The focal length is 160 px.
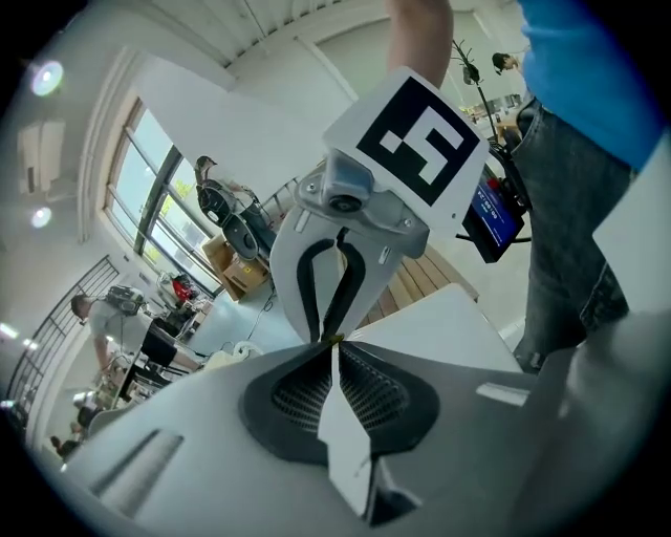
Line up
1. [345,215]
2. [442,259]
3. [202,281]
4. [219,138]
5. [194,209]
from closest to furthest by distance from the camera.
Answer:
[345,215] → [442,259] → [219,138] → [194,209] → [202,281]

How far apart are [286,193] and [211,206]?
89.1 centimetres

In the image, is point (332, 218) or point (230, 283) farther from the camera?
point (230, 283)

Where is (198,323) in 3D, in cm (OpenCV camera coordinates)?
(-315.9, 140.1, 286.4)

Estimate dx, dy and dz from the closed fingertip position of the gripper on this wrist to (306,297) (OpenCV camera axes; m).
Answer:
(-0.030, -0.026, 0.013)

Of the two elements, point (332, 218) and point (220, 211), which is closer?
point (332, 218)

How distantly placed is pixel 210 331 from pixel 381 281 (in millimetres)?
3091

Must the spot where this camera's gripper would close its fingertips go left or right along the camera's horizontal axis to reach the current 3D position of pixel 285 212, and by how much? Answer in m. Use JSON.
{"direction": "left", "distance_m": 0.618}

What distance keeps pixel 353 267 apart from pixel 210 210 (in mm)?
1610

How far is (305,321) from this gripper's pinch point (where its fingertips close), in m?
0.04

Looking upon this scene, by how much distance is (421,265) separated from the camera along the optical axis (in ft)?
3.49

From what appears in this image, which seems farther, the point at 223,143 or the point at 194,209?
the point at 194,209

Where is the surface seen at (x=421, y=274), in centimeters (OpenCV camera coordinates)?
(61.9, 7.7, 103.5)

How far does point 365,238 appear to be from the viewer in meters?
0.12

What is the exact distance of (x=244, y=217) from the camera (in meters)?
1.30

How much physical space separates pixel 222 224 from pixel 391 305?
62.12 inches

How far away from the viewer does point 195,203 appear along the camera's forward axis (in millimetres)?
2288

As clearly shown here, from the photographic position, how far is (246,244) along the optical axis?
1.39 m

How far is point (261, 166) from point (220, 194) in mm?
1097

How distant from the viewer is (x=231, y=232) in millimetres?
1317

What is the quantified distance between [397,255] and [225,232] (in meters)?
1.63

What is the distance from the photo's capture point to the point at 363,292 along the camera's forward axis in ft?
0.41

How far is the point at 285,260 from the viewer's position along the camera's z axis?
0.379ft

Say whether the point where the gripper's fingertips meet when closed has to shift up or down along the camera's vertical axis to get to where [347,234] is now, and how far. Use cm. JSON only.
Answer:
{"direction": "up", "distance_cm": 7.5}

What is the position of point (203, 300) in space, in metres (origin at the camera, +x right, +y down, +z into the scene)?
(-3.223, 0.917, 3.187)

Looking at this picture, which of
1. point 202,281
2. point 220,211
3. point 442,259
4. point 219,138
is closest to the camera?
point 442,259

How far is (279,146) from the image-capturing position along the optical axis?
1.76 metres
